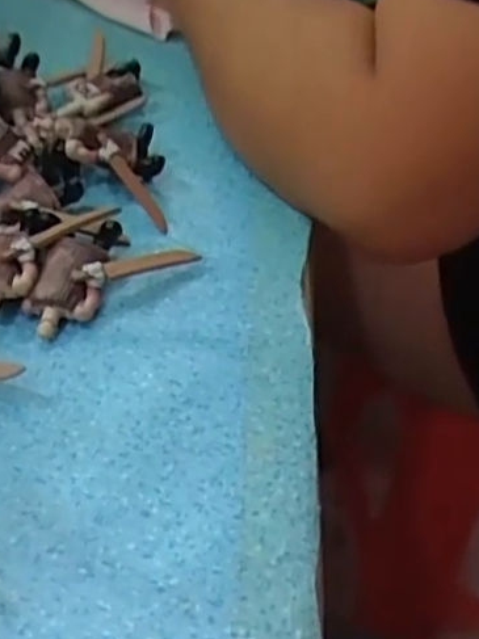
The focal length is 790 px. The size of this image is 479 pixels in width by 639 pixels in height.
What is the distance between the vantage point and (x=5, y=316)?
1.121 feet

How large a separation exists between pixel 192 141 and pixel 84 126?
0.226ft

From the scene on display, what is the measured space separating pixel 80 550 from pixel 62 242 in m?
0.142

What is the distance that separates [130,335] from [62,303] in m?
0.032

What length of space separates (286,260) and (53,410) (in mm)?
128

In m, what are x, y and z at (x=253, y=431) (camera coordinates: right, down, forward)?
(0.005, 0.042, 0.298)

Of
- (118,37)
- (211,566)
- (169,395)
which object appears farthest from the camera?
(118,37)

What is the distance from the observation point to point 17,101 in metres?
0.443

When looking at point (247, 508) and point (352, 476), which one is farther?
point (352, 476)

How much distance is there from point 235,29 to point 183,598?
0.288 m

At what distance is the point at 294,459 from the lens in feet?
0.951

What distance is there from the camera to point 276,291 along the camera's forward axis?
0.349 metres

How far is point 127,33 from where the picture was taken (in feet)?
1.690

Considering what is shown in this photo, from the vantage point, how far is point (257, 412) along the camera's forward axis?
304 millimetres

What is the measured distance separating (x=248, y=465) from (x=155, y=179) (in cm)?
18.0

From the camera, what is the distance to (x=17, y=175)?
38.5cm

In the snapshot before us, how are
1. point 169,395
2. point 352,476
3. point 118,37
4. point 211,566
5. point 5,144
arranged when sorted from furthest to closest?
point 352,476 > point 118,37 > point 5,144 > point 169,395 > point 211,566

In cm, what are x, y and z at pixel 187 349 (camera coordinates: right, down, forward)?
(-2.2, 1.3, 32.5)

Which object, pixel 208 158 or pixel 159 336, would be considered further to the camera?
pixel 208 158

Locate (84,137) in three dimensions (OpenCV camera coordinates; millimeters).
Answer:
(-77, -90, 384)

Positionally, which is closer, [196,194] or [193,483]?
[193,483]

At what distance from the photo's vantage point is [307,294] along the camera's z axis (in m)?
0.350

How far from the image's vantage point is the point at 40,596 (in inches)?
9.91
